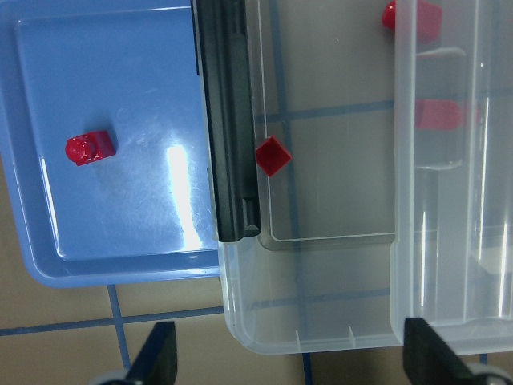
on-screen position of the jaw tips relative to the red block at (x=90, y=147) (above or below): Below
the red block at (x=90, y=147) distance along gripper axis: 9.5 inches
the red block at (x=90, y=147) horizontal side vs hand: Left
